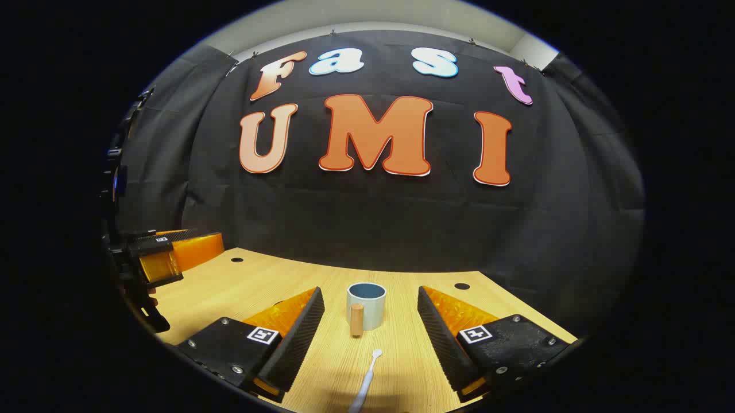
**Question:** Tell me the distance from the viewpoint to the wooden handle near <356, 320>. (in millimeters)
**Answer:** 242 mm.

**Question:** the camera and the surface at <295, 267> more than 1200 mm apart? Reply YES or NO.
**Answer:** NO.

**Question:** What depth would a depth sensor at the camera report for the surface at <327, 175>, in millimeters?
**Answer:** 577 mm.

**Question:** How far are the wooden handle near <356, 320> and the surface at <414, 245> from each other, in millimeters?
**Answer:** 408 mm.

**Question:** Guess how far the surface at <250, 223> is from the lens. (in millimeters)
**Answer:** 649 mm.

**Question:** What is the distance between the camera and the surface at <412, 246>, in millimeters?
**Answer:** 606 mm.

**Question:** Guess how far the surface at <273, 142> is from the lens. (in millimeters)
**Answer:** 567 mm.

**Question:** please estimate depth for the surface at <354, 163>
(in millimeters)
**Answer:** 559 mm.

